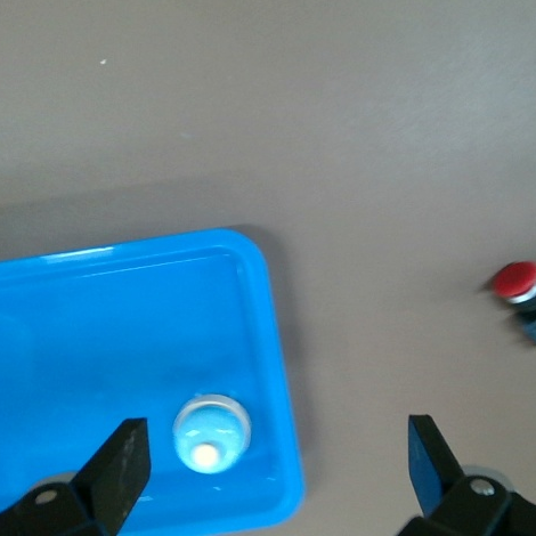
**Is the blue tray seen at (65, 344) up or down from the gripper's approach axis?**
down

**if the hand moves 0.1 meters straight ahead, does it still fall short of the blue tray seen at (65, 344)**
yes

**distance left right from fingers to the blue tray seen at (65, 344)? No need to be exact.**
left by 0.19 meters

